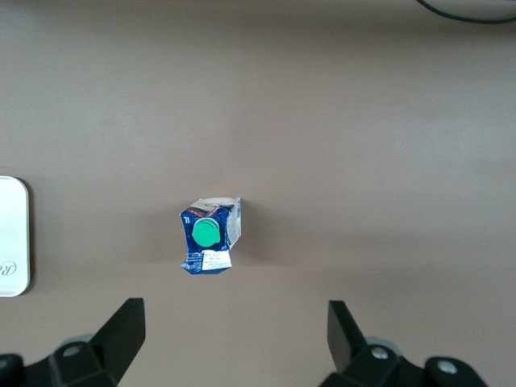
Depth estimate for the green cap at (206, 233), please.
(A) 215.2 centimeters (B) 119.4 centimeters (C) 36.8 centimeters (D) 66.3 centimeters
C
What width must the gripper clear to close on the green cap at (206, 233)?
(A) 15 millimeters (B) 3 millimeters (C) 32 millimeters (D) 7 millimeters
C
